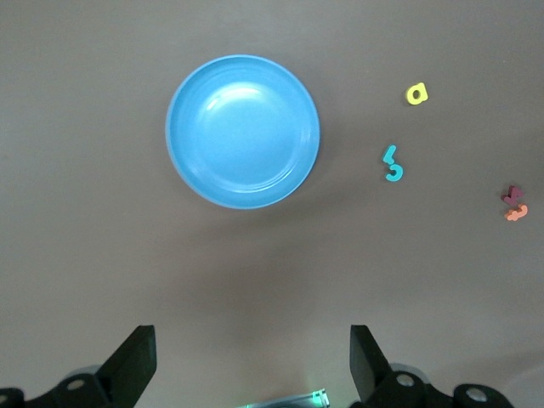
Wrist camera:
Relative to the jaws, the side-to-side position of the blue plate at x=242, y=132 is three centimetres left.
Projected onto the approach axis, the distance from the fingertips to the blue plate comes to twenty-nine centimetres.
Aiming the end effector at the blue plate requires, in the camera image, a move up.
